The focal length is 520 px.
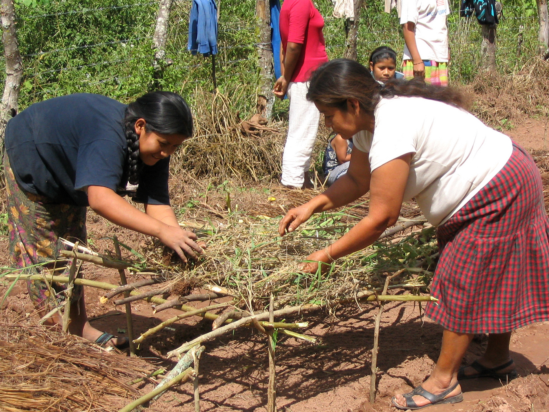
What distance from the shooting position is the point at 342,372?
2.72m

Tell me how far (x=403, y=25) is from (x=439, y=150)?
353 centimetres

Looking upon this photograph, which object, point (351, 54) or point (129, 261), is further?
point (351, 54)

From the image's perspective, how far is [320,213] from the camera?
2975 mm

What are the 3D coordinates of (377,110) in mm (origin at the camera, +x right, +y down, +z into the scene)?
(393, -367, 1981)

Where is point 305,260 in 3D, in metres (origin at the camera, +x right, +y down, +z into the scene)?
(0.13, 0.23, 2.17)

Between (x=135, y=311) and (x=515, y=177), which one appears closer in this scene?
(x=515, y=177)

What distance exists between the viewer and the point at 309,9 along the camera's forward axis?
446 centimetres

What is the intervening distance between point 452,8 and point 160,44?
734 centimetres

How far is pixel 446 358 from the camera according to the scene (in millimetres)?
2238

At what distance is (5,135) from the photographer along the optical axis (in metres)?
2.43

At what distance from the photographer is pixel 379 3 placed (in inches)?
390

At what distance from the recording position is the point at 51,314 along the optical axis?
2.23 meters

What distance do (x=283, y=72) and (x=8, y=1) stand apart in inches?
96.5

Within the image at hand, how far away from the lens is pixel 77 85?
6465 mm

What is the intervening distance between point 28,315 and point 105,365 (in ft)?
2.37

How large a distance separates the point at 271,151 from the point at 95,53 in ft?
11.2

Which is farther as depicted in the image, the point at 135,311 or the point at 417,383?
the point at 135,311

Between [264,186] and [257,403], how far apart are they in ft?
10.4

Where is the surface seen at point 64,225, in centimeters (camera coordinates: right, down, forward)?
(-106, 10, 261)

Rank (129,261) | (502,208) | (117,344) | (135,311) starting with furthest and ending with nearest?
(135,311) > (117,344) > (129,261) > (502,208)

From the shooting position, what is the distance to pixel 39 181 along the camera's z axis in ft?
7.70

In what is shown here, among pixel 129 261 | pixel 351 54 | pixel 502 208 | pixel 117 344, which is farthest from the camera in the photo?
pixel 351 54
